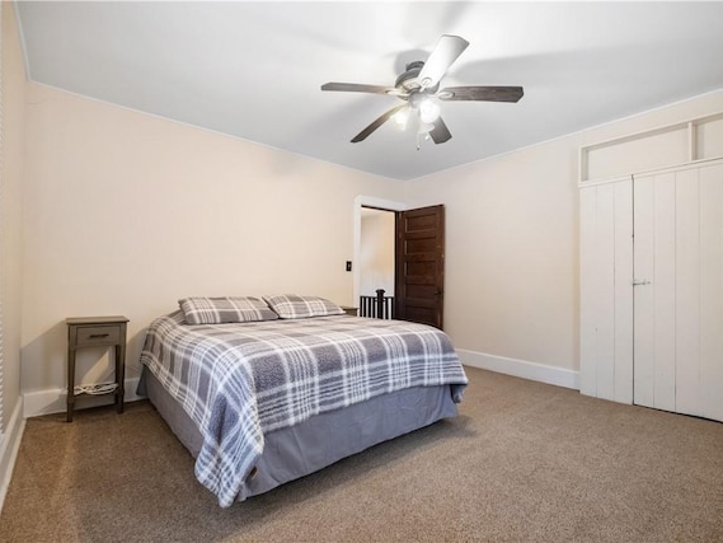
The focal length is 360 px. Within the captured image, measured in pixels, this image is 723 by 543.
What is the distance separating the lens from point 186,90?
9.23ft

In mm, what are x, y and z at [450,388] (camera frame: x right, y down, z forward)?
(651, 849, 2561)

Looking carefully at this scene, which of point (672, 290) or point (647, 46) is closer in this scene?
point (647, 46)

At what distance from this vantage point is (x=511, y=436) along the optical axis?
2.34m

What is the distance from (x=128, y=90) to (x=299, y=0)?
1748 millimetres

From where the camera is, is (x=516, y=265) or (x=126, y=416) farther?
(x=516, y=265)

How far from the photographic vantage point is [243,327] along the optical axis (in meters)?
2.67

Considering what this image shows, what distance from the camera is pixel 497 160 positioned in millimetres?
4055

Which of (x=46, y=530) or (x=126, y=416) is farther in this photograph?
(x=126, y=416)

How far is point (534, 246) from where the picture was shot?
373cm

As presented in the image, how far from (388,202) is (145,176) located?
288cm

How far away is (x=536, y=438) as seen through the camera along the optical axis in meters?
2.31

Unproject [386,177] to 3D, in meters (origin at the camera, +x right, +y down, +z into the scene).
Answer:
(0.37, -1.33, 5.00)

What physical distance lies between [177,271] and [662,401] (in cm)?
427

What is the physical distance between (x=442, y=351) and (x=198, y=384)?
1546mm

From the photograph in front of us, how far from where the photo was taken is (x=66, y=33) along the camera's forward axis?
221cm

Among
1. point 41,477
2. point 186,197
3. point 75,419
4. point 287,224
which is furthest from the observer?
point 287,224

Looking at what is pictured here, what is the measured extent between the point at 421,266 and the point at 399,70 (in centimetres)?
276

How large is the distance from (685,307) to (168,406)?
152 inches

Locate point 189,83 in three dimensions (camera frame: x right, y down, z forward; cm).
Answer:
(-127, -140, 270)

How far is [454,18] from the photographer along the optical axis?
1967 millimetres

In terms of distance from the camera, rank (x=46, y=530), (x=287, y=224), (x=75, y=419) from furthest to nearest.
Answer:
1. (x=287, y=224)
2. (x=75, y=419)
3. (x=46, y=530)

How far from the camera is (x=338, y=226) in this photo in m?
4.46
